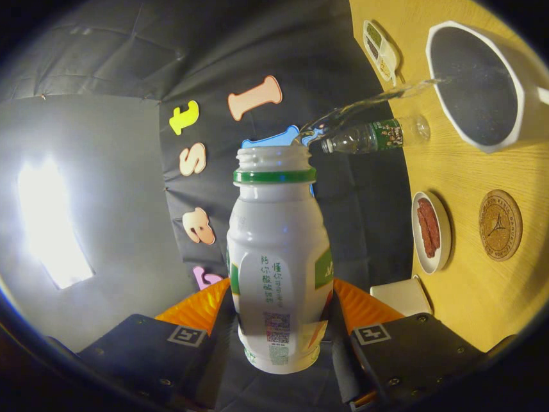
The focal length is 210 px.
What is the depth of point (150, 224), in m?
1.288
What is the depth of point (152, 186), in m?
1.265
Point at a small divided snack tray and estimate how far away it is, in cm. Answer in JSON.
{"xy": [380, 49], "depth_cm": 32.9}
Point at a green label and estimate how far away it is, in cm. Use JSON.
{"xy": [381, 134], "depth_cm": 32.3}
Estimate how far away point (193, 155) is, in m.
1.034
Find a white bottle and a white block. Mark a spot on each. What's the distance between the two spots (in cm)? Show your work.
White bottle: pixel (277, 257), depth ≈ 8.1 cm
White block: pixel (400, 295), depth ≈ 37.0 cm
Difference in the image plane ≈ 35.5 cm
Depth difference = 37.0 - 8.1 = 28.9 cm
Distance = √(difference in the image plane² + depth difference²) = √(35.5² + 28.9²) = 45.8 cm
